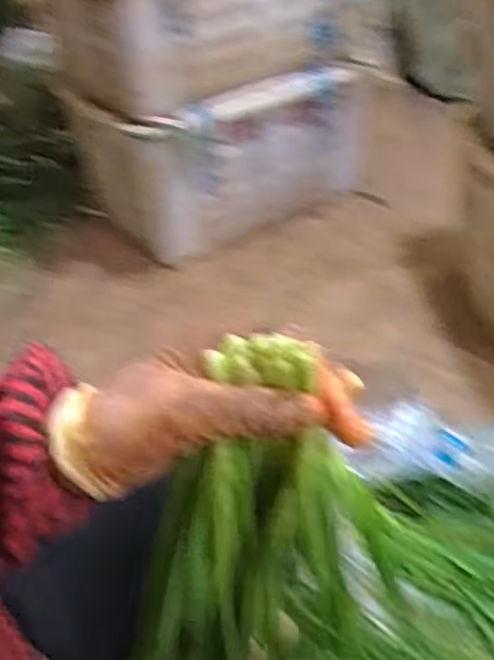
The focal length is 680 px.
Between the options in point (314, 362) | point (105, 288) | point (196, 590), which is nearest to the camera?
point (314, 362)

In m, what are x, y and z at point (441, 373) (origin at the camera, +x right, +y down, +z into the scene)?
(0.368, 0.082, 1.276)

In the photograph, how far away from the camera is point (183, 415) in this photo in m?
0.314

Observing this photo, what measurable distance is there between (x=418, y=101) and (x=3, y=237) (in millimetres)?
1095

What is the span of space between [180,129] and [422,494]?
812 millimetres

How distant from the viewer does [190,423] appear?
12.44 inches

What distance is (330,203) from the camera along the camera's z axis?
1.822m

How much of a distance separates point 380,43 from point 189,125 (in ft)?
1.600

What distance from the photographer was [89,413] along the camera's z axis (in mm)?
327

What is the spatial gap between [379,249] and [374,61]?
1.416 ft

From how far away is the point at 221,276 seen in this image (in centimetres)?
160.7

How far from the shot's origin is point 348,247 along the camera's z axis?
5.508ft

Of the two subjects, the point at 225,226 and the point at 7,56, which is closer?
the point at 225,226

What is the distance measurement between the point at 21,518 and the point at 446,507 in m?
0.784

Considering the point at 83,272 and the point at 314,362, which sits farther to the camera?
the point at 83,272

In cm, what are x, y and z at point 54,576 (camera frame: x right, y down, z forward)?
(-13.7, 17.4, 49.8)

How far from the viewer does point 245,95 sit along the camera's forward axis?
137.7 cm

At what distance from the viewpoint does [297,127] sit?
1470mm

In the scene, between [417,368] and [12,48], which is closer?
[417,368]

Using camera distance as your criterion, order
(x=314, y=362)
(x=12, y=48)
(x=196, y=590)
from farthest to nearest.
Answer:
(x=12, y=48) > (x=196, y=590) > (x=314, y=362)

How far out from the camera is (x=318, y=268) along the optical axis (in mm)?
1595

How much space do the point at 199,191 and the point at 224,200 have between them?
74 millimetres

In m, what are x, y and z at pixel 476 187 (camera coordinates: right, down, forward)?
(0.397, -0.245, 1.142)
